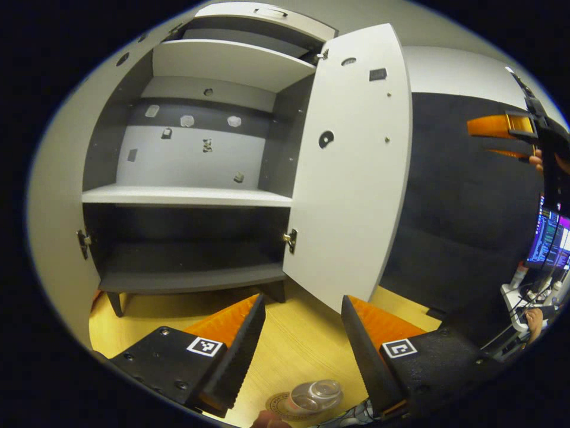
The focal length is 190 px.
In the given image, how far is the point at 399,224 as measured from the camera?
0.89 m

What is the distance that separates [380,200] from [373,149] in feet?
0.28

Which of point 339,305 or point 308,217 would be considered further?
point 308,217

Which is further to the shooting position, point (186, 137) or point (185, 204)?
point (186, 137)

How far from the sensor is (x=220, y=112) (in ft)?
1.70

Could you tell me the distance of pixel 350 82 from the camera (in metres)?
0.27

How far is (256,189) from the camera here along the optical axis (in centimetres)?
64.4

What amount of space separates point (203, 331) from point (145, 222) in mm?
528

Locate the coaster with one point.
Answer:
(280, 409)

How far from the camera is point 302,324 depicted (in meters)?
0.38

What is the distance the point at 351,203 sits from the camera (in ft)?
0.90

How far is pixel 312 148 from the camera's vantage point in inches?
14.35

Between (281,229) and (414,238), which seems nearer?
(281,229)

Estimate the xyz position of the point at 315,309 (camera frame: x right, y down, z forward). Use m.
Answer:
(0.076, 0.291, 0.447)

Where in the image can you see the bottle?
[316,396]

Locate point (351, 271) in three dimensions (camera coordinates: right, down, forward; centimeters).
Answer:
(9.9, 10.1, 26.4)

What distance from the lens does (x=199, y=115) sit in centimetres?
48.8

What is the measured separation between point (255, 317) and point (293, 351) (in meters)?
0.31

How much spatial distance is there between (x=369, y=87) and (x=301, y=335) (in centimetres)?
58.5
